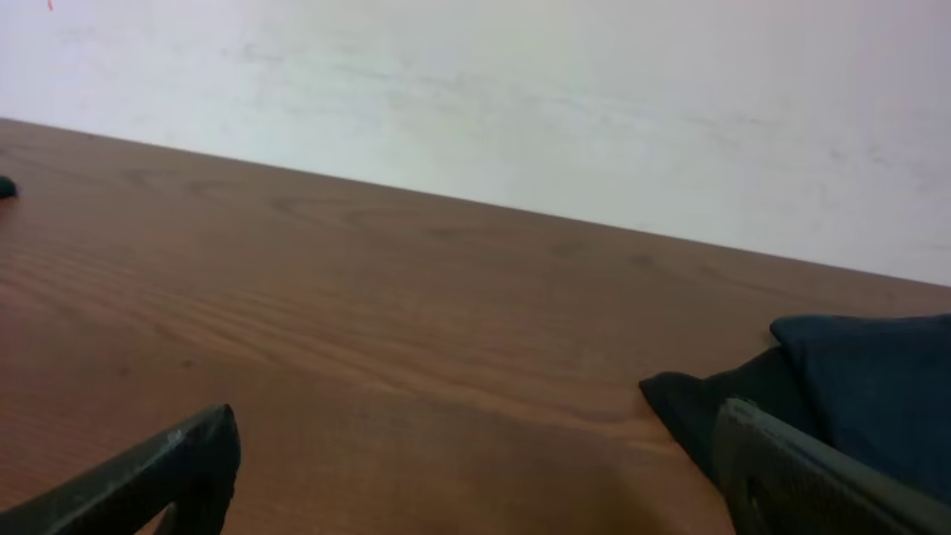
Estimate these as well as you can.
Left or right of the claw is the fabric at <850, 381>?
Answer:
right
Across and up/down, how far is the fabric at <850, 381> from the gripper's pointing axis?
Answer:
0.276 m to the right; 0.150 m down
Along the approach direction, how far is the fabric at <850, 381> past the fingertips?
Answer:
0.213 m
